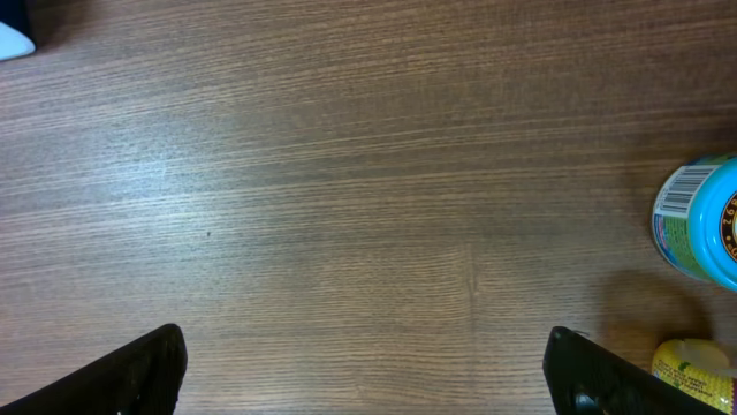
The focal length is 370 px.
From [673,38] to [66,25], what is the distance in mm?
376

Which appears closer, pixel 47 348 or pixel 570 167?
pixel 570 167

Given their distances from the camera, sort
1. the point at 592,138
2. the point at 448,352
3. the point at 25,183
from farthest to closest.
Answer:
the point at 25,183 > the point at 448,352 > the point at 592,138

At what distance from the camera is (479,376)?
234 mm

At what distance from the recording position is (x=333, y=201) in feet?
0.776

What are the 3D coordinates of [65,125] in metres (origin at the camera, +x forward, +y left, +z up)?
(0.255, 0.207, 0.056)

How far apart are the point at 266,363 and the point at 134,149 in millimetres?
170

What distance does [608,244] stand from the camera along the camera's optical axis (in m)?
0.219

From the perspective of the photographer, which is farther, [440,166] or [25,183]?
[25,183]

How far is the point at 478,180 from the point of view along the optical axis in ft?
0.738

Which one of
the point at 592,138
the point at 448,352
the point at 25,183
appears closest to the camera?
the point at 592,138

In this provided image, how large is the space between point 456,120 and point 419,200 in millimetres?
52

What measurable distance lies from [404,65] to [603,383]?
0.195m

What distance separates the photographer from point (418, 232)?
0.760ft

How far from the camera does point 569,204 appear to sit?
0.220 meters

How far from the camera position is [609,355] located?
0.075 meters

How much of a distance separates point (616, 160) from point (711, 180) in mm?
43

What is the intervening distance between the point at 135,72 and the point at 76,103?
0.160 ft

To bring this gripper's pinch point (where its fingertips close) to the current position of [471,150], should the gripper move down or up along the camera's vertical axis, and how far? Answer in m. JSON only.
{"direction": "up", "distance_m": 0.068}

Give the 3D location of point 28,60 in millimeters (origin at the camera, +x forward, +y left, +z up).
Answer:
(254, 231, 100)

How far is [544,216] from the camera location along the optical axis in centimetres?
22.2

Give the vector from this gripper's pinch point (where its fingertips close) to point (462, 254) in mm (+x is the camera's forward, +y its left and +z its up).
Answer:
(135, -60, 5)

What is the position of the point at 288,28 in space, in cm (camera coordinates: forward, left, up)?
(23.1, 4.7, 11.1)

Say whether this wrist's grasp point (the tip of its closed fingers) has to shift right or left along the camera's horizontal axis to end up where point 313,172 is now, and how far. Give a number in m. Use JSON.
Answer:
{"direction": "left", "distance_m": 0.032}

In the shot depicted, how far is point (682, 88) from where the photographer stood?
20.8 cm

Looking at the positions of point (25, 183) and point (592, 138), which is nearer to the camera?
point (592, 138)

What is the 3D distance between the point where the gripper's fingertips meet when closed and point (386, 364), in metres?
0.162
